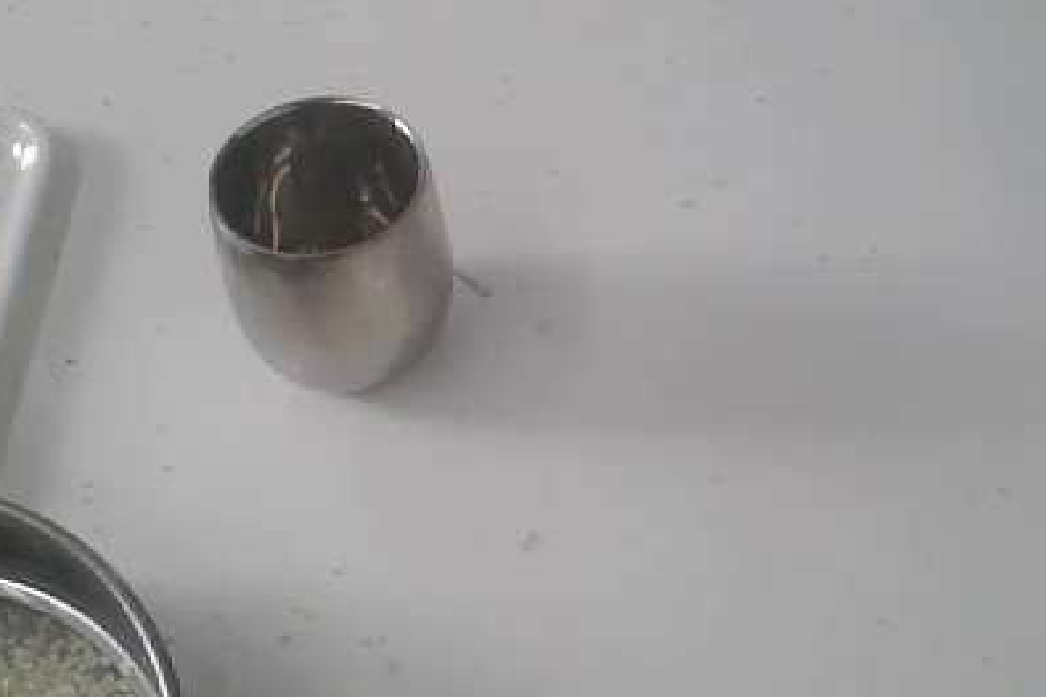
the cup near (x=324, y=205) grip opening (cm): 7.0
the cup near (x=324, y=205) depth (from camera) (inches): 17.3
